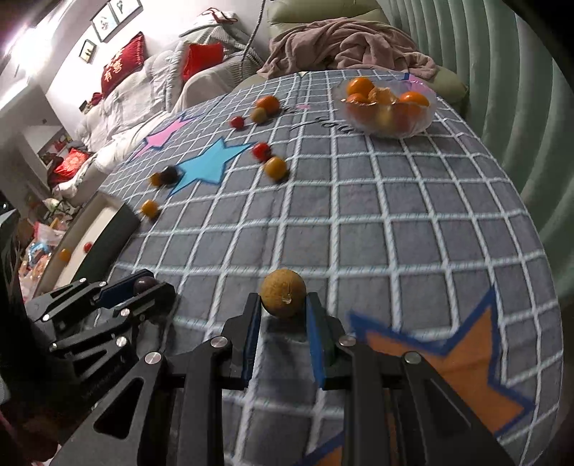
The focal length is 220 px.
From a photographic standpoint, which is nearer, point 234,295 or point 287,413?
point 287,413

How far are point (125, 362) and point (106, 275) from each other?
171mm

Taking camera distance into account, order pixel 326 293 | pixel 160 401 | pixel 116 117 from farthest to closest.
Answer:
1. pixel 116 117
2. pixel 326 293
3. pixel 160 401

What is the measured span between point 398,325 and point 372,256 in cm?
4.8

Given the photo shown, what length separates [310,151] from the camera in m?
0.218

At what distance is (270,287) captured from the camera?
0.113 metres

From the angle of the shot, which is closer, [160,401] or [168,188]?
[160,401]

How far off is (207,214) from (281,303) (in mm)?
130

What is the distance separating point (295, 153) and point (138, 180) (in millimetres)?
294

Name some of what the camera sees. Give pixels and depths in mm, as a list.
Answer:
- grid-patterned tablecloth (413, 229): 136 mm

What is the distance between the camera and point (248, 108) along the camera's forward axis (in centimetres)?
36.4

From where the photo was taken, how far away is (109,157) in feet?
3.845

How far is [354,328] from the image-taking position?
11.3 cm

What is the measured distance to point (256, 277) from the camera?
0.487 ft

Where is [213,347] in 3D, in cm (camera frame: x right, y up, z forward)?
(-2.5, -3.7, 7.1)

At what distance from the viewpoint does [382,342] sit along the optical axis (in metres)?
0.103

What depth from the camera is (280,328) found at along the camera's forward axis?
124mm

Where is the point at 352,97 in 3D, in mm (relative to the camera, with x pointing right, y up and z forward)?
(77, 159, 190)
